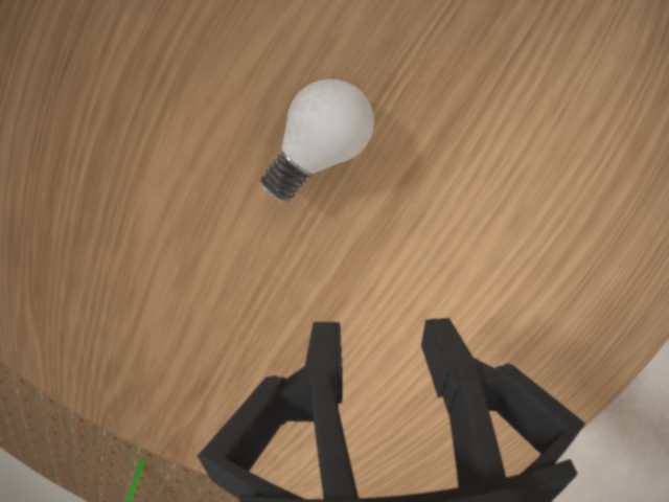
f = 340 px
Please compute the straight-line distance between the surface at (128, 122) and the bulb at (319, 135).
Approximately 156 millimeters
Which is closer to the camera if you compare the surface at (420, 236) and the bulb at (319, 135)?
The bulb at (319, 135)
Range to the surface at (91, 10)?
Approximately 171 millimeters
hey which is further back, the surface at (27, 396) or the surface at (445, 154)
The surface at (27, 396)
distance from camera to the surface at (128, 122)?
Approximately 215 millimeters
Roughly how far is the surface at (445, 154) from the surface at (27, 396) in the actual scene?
Approximately 2866 millimeters
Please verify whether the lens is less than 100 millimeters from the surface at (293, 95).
Nope
